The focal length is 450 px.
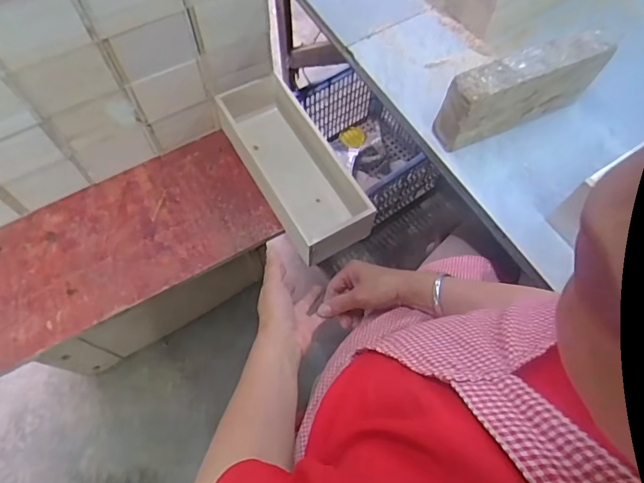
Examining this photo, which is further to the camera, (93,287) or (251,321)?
(251,321)

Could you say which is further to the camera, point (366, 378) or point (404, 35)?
point (404, 35)

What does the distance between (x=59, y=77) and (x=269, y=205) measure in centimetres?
36.7

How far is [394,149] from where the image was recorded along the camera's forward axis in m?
1.40

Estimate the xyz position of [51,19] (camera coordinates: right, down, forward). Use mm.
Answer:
(-332, -273, 556)

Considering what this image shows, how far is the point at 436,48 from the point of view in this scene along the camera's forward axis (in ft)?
2.19

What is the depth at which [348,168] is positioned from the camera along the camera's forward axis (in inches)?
53.39

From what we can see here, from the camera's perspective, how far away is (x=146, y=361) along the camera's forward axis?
1127mm

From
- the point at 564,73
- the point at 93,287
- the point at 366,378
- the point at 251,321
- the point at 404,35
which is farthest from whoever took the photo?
the point at 251,321

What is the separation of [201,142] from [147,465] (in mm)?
752

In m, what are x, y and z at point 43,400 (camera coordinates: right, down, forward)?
(-0.673, 0.386, 1.093)

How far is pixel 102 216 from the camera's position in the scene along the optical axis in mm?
800

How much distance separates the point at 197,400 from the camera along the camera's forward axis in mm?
1131

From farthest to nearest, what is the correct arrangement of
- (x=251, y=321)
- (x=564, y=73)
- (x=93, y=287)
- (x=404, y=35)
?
1. (x=251, y=321)
2. (x=93, y=287)
3. (x=404, y=35)
4. (x=564, y=73)

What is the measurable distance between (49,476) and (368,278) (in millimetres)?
940

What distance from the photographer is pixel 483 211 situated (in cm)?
56.3

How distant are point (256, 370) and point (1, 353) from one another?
19.33 inches

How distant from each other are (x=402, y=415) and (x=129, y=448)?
1054 millimetres

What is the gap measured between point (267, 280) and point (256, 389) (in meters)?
0.14

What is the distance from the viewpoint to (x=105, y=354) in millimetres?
1057

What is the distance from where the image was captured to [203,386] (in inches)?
45.08

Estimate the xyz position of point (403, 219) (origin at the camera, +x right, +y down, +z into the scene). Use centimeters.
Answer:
(23.6, -6.4, 131.1)

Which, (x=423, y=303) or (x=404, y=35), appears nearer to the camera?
(x=423, y=303)
